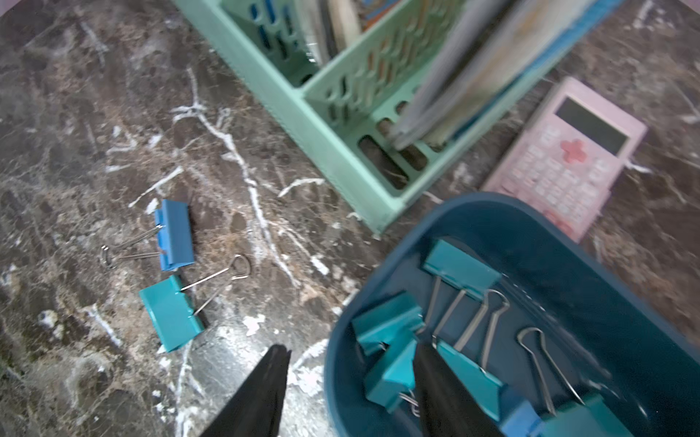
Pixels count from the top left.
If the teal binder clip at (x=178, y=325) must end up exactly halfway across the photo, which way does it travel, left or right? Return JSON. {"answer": "right"}
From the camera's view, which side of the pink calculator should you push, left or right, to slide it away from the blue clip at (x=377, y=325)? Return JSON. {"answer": "left"}
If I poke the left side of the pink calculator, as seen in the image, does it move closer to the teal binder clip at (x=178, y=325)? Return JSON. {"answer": "no"}
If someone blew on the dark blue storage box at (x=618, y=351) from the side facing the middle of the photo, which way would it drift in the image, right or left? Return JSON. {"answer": "right"}
